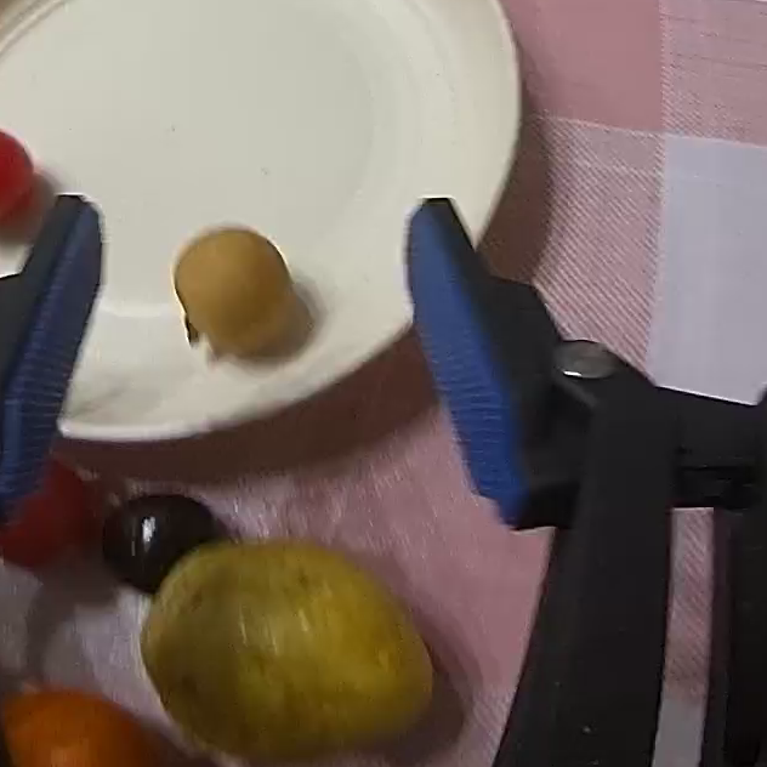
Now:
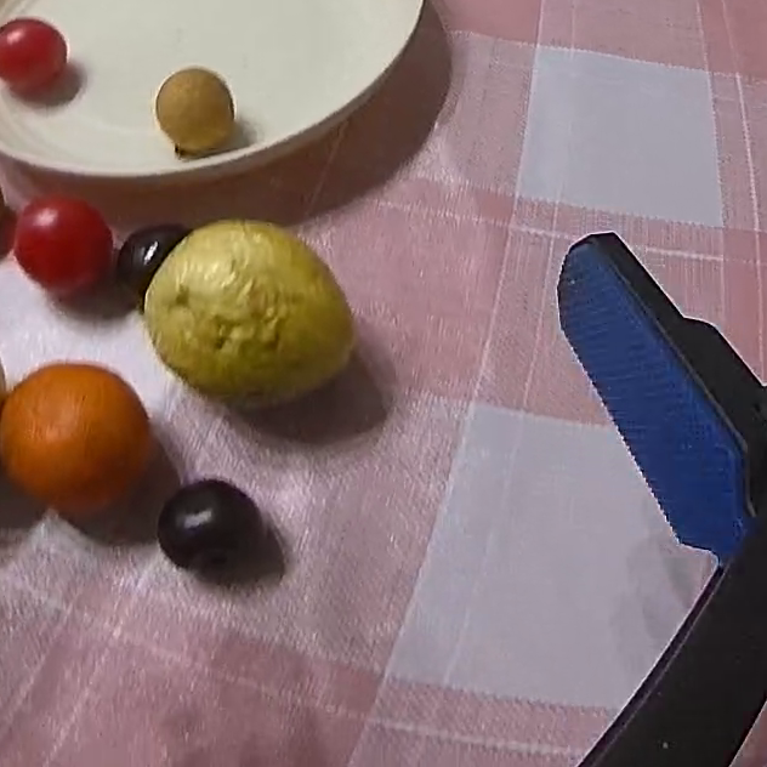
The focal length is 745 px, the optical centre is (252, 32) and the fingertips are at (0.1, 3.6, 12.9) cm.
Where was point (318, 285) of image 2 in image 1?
[385, 658]
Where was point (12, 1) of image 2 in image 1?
out of view
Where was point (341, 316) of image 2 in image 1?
[416, 674]
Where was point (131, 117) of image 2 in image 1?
[137, 285]
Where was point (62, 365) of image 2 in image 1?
[46, 690]
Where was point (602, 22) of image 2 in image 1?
[741, 87]
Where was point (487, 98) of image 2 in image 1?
[603, 231]
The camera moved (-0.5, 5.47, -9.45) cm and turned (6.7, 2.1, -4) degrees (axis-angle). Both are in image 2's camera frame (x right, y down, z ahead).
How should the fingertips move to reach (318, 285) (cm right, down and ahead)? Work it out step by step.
Same point in image 1: (385, 658)
Lens distortion: too large to triangulate
Depth by eye: about 17.2 cm
Right of the camera: about 1.6 cm
Down from the camera: about 6.1 cm
From the fingertips = (right, down, depth) - fingertips = (1.6, 6.1, 17.2) - (0.1, 3.6, 12.9) = (1.5, 2.5, 4.3) cm
Between the fingers? no
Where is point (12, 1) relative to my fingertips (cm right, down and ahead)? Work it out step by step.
Same point in image 1: out of view, so can't triangulate
Depth by eye: about 33.3 cm
Right of the camera: about -11.1 cm
Down from the camera: about -1.4 cm
From the fingertips = (right, down, depth) - fingertips = (-11.1, -1.4, 33.3) - (0.1, 3.6, 12.9) = (-11.2, -5.0, 20.4) cm
Between the fingers? no
